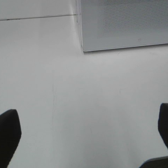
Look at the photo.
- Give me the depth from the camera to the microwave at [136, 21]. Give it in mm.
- Approx. 439 millimetres.
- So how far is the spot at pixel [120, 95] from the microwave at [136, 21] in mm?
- Approx. 198 millimetres.
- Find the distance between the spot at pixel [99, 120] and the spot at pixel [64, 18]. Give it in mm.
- Approx. 449 millimetres.
